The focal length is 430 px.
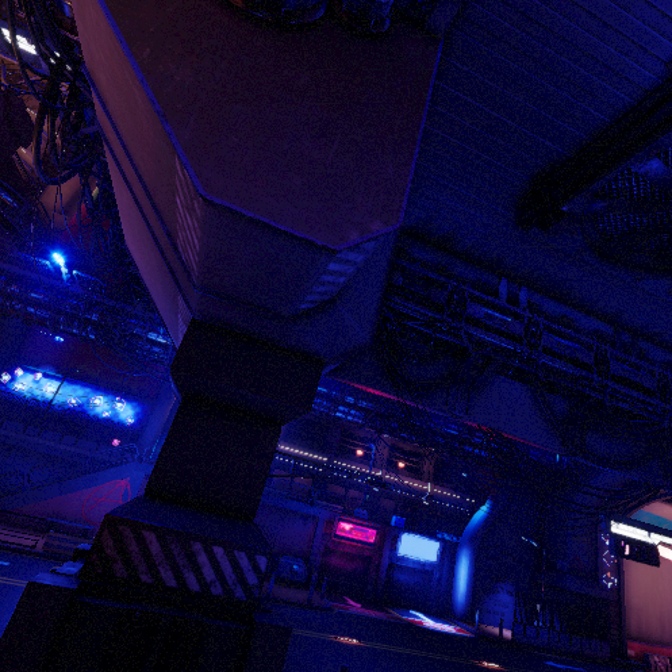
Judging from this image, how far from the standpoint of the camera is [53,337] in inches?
1655

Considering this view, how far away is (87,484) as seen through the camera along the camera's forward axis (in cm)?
2814

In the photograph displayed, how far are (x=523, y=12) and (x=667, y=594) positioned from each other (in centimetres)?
4685

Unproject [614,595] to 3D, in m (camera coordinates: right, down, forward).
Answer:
(20.19, 18.64, 31.46)

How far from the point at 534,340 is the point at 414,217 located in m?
4.97

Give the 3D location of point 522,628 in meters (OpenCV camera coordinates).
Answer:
(11.96, 18.48, 28.23)

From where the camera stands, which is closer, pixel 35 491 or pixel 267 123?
pixel 267 123

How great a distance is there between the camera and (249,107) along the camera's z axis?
5.53 m

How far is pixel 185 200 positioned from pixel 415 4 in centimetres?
515

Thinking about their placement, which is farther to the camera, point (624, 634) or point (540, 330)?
point (624, 634)

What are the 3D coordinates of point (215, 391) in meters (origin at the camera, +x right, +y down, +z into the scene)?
(-2.41, 1.09, 9.01)

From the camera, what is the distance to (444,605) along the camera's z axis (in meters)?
32.8

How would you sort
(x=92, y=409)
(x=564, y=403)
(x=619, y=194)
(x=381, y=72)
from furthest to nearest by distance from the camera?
1. (x=92, y=409)
2. (x=564, y=403)
3. (x=619, y=194)
4. (x=381, y=72)

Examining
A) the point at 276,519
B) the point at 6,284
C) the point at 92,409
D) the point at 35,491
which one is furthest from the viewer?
the point at 92,409

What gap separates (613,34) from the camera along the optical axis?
6.77 m

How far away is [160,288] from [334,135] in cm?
771

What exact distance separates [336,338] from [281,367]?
4.31ft

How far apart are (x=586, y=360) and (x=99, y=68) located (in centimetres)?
1327

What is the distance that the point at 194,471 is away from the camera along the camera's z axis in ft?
28.8

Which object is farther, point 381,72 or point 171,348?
point 171,348

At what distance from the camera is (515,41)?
729 centimetres

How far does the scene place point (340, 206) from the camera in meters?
5.54

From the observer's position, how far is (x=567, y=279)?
13297 mm
